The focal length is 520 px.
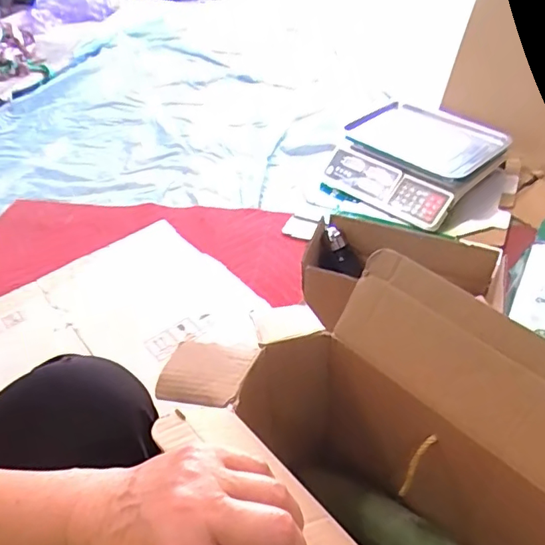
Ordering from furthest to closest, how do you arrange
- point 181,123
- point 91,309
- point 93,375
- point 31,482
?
point 181,123, point 91,309, point 93,375, point 31,482

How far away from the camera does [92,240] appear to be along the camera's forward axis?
1.161 meters

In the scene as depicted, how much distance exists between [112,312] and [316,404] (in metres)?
0.630

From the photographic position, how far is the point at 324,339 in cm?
46.1

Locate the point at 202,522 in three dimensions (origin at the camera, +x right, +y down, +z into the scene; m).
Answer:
(-0.031, 0.111, 0.232)

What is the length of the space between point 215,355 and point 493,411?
0.752 feet

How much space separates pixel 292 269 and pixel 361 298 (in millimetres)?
677

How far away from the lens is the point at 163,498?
242mm

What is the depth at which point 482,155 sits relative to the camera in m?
1.232

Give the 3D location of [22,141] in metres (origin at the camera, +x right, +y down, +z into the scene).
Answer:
(-0.766, -0.400, 1.591)

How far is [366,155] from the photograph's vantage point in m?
1.282

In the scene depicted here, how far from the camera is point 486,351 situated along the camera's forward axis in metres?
0.381

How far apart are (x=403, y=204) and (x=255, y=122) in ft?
2.067

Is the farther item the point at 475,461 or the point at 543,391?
the point at 475,461

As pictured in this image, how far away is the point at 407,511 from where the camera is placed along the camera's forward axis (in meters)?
0.504

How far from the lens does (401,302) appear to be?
0.413 metres

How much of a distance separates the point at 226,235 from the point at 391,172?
0.424 m

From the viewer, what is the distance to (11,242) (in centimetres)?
119.9

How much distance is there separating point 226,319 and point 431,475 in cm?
56.7

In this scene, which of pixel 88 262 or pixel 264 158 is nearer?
pixel 88 262

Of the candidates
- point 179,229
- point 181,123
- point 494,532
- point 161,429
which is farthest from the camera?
point 181,123

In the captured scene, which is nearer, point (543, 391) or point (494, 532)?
point (543, 391)

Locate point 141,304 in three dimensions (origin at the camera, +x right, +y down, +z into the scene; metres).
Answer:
(-0.257, 0.063, 1.022)
